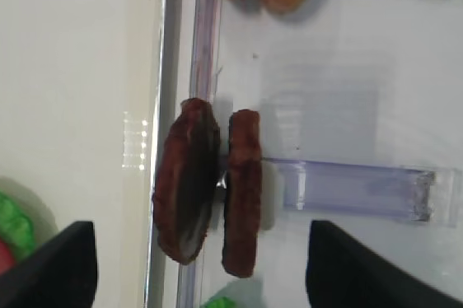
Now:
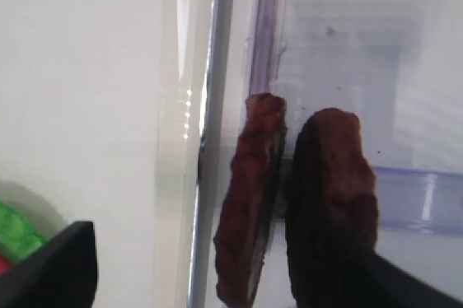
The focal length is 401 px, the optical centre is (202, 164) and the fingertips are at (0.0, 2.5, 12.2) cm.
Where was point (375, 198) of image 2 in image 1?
[259, 163]
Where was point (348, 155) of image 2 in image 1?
[244, 135]
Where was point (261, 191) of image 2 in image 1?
[182, 160]
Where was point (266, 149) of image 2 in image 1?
[187, 133]
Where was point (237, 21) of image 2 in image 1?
[183, 49]
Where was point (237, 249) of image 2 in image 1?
[166, 201]
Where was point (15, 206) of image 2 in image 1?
[6, 193]
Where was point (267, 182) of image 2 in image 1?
[189, 156]
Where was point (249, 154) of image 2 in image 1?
[175, 136]
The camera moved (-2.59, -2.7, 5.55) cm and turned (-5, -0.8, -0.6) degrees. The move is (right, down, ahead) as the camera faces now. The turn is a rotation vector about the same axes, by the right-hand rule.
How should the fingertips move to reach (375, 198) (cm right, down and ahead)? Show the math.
In image 1: (259, 163)
Lens distortion: small
With the camera's turn undone = (259, 163) rotated by (5, 0.8, 0.6) degrees = (265, 129)
Shift in x = 265 − 375 = -110 px
Pixels from centre = 265 − 202 = 63 px
Depth = (focal length × move right − pixels from centre × move ahead) / shift = (401 × (-2.59) − 63 × 5.55) / (-110) = (-1038.59 − 349.65) / (-110) = -1388.24 / (-110) = 12.6 cm
Right of the camera = (x − centre x) × depth / focal length = (375 − 202) × 12.6 / 401 = 5.4 cm
Down from the camera = (y − centre y) × depth / focal length = (198 − 164) × 12.6 / 401 = 1.1 cm
Offset = (right, down, depth) − fingertips = (5.4, 1.1, 12.6) − (0.0, 2.5, 12.2) = (5.4, -1.4, 0.4) cm
Between the fingers? no
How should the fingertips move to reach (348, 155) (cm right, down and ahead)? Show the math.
In image 1: (244, 135)
Lens distortion: small
With the camera's turn undone = (244, 135) rotated by (5, 0.8, 0.6) degrees = (251, 100)
Shift in x = 251 − 348 = -97 px
Pixels from centre = 251 − 202 = 49 px
Depth = (focal length × move right − pixels from centre × move ahead) / shift = (401 × (-2.59) − 49 × 5.55) / (-97) = (-1038.59 − 271.95) / (-97) = -1310.54 / (-97) = 13.5 cm
Right of the camera = (x − centre x) × depth / focal length = (348 − 202) × 13.5 / 401 = 4.9 cm
Down from the camera = (y − centre y) × depth / focal length = (155 − 164) × 13.5 / 401 = -0.3 cm
Offset = (right, down, depth) − fingertips = (4.9, -0.3, 13.5) − (0.0, 2.5, 12.2) = (4.9, -2.8, 1.3) cm
Between the fingers? no
